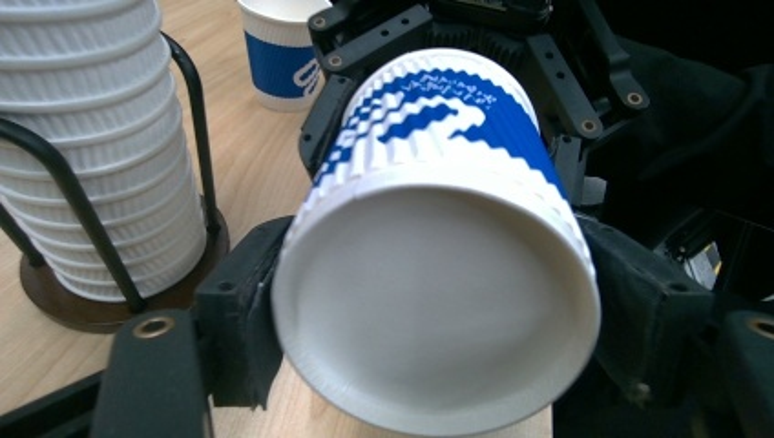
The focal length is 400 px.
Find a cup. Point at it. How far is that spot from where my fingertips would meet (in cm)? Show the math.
Where the fingertips would meet: pixel (421, 245), depth ≈ 11.4 cm
Cup: pixel (437, 298), depth ≈ 7.0 cm
Ahead = object depth - fingertip depth = 7.0 - 11.4 = -4.4 cm
Right of the fingertips ≈ -0.1 cm
Down from the fingertips ≈ 0.7 cm
Straight-line distance = √(ahead² + right² + down²) = √((-4.4)² + (-0.1)² + 0.7²) = 4.5 cm
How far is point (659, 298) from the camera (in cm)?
6.5
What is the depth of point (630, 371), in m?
0.072
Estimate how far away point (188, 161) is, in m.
0.203
